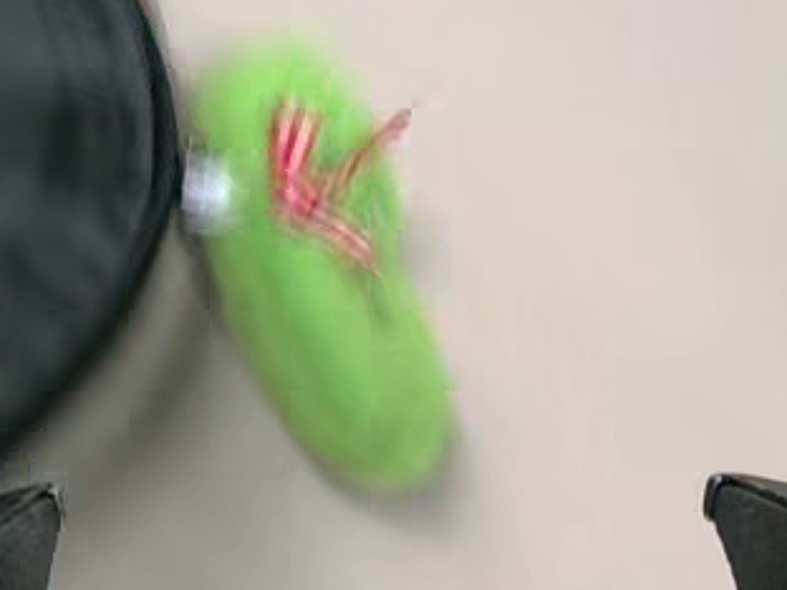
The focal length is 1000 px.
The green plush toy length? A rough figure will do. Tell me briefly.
close to 9 cm

